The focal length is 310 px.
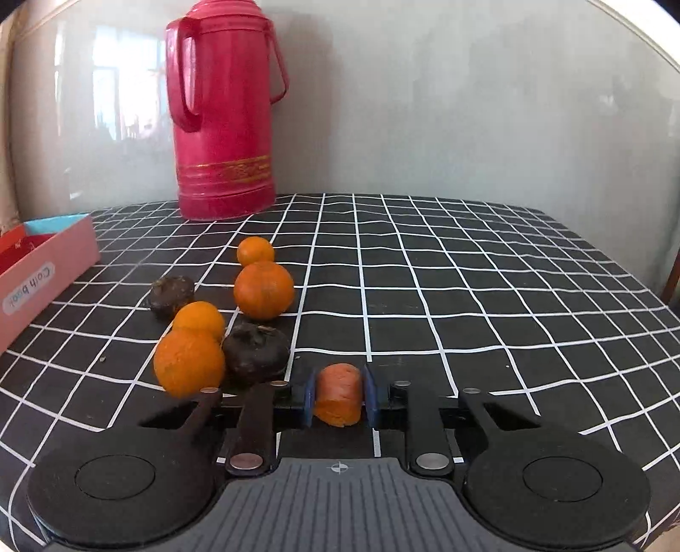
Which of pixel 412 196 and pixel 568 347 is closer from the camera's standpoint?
pixel 568 347

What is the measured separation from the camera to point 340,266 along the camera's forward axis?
276 mm

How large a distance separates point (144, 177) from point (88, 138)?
178mm

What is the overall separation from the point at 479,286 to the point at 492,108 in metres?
0.383

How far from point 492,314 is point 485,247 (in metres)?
0.136

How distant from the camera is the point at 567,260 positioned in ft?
1.021

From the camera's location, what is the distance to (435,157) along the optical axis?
47.8 cm

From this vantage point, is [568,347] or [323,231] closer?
[568,347]

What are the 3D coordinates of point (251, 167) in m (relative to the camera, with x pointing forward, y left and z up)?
(0.379, 0.111, 0.163)

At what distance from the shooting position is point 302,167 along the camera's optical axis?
49.0cm

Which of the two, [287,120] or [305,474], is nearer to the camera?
[305,474]

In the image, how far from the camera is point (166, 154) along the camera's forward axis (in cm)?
46.6

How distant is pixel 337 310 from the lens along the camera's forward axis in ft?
0.724

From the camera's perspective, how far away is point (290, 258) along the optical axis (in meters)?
0.290

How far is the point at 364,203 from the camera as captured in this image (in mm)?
445

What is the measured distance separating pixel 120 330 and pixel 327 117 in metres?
0.425

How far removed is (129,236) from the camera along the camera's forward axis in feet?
1.141

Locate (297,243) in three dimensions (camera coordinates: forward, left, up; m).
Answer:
(0.319, 0.040, 0.050)

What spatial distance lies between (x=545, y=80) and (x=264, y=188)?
538mm

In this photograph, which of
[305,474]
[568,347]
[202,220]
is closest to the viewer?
[305,474]

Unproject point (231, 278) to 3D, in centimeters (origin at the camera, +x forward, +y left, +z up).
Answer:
(25.5, 8.8, 1.3)

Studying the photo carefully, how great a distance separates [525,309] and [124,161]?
66.0 centimetres

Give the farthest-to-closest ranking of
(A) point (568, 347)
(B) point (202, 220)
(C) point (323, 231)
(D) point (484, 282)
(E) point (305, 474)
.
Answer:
(B) point (202, 220), (C) point (323, 231), (D) point (484, 282), (A) point (568, 347), (E) point (305, 474)
